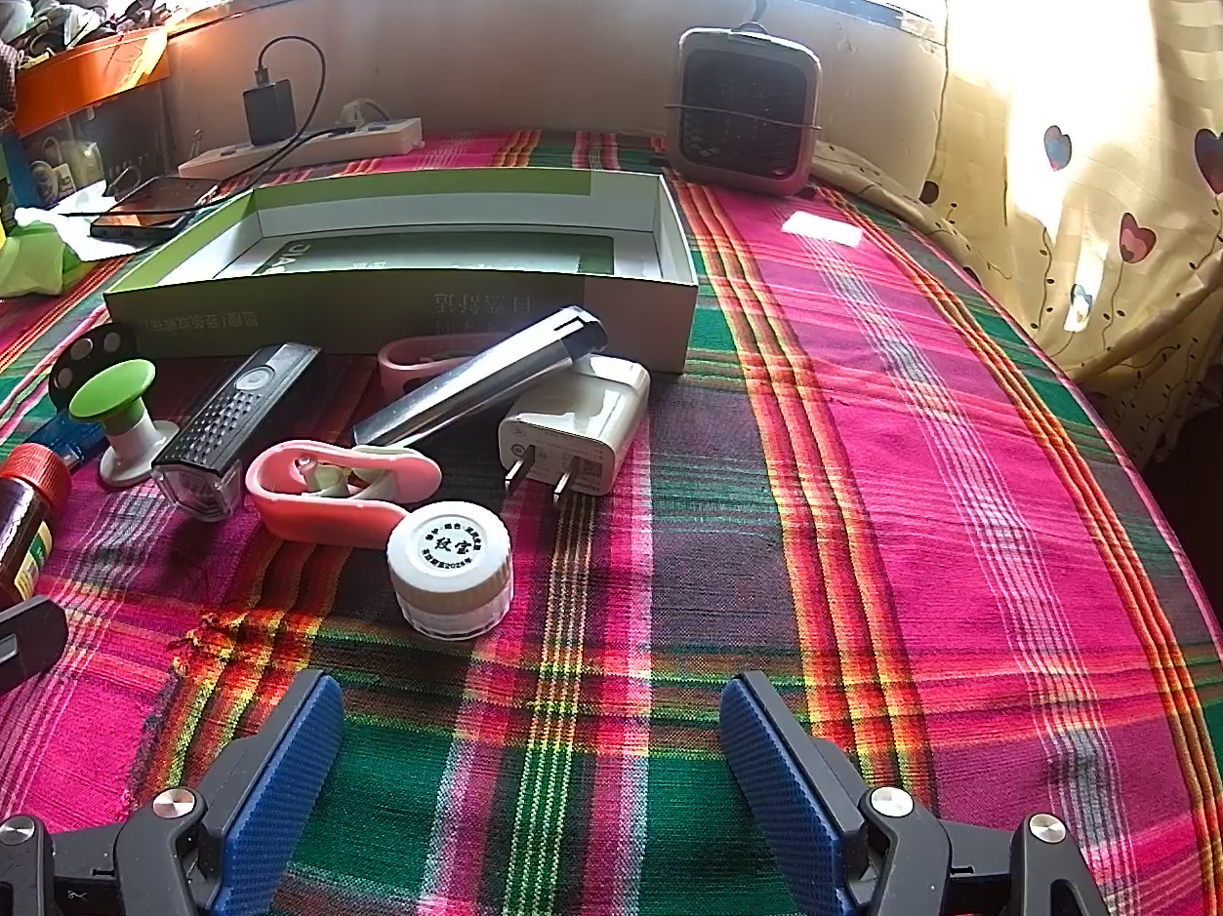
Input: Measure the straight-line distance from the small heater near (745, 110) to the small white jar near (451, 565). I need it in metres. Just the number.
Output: 0.430
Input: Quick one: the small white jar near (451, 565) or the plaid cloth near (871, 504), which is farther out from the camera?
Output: plaid cloth
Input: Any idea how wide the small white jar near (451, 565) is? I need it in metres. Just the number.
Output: 0.026
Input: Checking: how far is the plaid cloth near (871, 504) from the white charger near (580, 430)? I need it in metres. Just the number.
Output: 0.093
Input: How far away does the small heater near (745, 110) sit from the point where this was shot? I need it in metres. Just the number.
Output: 0.350
